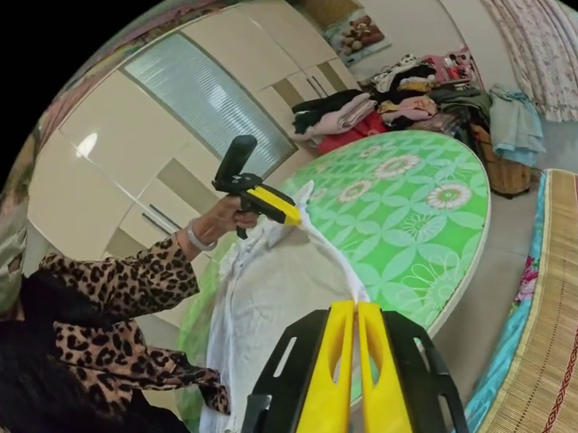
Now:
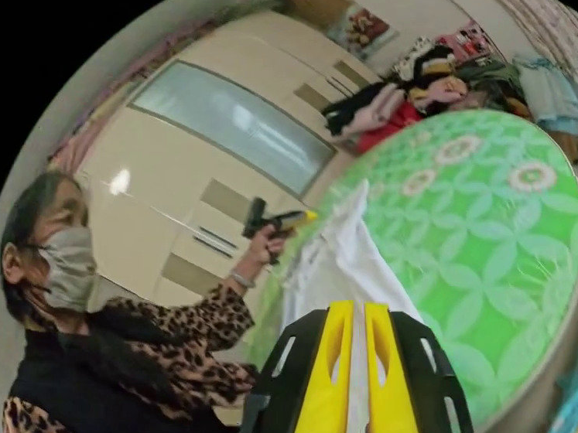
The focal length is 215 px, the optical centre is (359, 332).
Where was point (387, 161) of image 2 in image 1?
[336, 167]
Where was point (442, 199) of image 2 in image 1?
[369, 208]
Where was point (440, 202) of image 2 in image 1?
[366, 211]
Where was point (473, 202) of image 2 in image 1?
[392, 214]
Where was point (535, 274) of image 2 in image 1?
[425, 276]
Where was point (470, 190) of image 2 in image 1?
[393, 203]
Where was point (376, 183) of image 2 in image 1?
[320, 186]
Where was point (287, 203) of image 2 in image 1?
hidden
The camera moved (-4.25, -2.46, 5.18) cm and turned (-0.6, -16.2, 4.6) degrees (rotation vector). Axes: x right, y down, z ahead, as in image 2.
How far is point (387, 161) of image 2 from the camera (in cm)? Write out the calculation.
Same point in image 1: (336, 167)
Lens distortion: too large to triangulate
Depth ~ 59.8 cm
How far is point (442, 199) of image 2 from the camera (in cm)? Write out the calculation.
Same point in image 1: (369, 208)
Lens distortion: too large to triangulate
Depth ~ 34.1 cm
